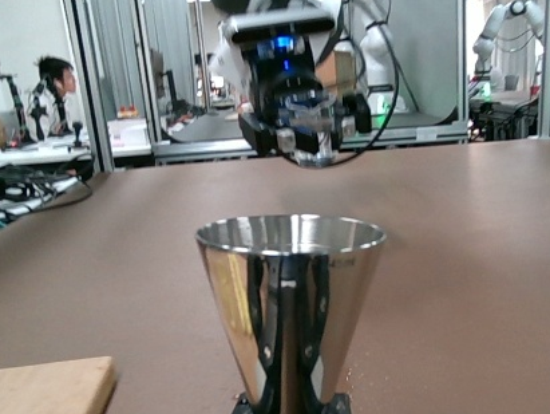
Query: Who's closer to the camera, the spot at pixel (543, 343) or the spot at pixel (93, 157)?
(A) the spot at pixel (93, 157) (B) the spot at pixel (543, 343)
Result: (B)
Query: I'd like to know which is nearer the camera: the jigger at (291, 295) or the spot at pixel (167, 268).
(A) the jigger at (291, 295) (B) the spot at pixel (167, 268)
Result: (A)
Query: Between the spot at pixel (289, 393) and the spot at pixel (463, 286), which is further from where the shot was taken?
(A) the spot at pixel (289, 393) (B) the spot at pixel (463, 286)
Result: (B)
